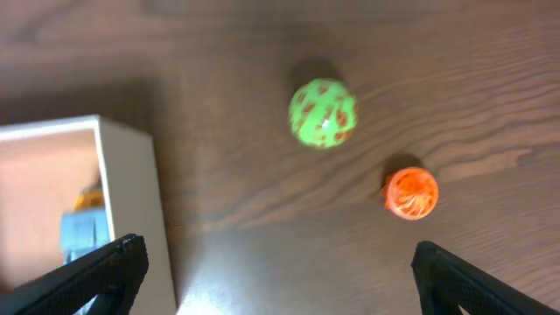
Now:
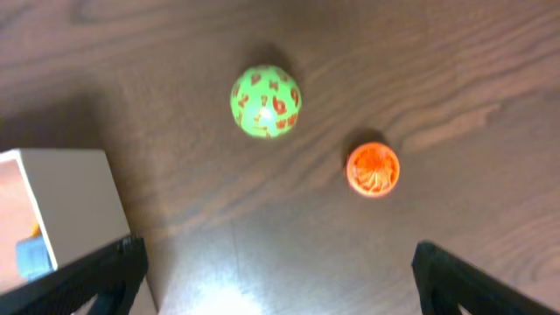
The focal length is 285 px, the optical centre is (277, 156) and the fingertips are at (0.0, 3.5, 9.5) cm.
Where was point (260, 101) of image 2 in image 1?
[324, 111]
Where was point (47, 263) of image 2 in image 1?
[92, 238]
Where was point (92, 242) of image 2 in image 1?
[137, 225]
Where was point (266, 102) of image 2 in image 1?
[331, 113]
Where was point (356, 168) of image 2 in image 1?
[397, 189]
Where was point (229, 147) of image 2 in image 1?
[274, 153]
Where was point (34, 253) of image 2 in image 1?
[80, 227]
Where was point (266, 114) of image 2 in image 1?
[328, 123]
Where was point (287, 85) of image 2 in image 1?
[352, 99]
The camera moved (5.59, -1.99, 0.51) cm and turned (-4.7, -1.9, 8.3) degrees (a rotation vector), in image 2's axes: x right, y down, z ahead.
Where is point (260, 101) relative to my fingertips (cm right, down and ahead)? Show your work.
Same point in image 1: (324, 111)
Lens distortion: small
Corrected for the turn = (324, 111) rotated by (4.7, 1.9, -8.3) degrees = (326, 79)
Shift in x = 326 - 260 = 66 px
Pixels from centre = 326 - 277 = 49 px
Depth = (focal length × move right - pixels from centre × move ahead) / shift = (285 × 5.59 - 49 × 0.51) / 66 = (1593.15 - 24.99) / 66 = 1568.16 / 66 = 23.8 cm
Right of the camera = (x - centre x) × depth / focal length = (260 - 277) × 23.8 / 285 = -1.4 cm
Down from the camera = (y - centre y) × depth / focal length = (101 - 156) × 23.8 / 285 = -4.6 cm
Offset = (right, down, depth) - fingertips = (-1.4, -4.6, 23.8) - (0.0, 3.5, 9.5) = (-1.4, -8.1, 14.3) cm
If I closed now, would that point be between the fingertips? no
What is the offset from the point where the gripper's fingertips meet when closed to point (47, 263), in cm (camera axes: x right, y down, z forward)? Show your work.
Same point in image 1: (92, 238)
Lens distortion: small
Corrected for the turn = (92, 238) rotated by (4.7, 1.9, -8.3) degrees = (121, 236)
Shift in x = 121 - 47 = 74 px
Pixels from centre = 121 - 277 = -156 px
Depth = (focal length × move right - pixels from centre × move ahead) / shift = (285 × 5.59 - (-156) × 0.51) / 74 = (1593.15 - (-79.56)) / 74 = 1672.71 / 74 = 22.6 cm
Right of the camera ≈ -18.5 cm
Down from the camera ≈ 8.6 cm
Offset = (right, down, depth) - fingertips = (-18.5, 8.6, 22.6) - (0.0, 3.5, 9.5) = (-18.5, 5.1, 13.1) cm
If I closed now, would that point be between the fingertips? no
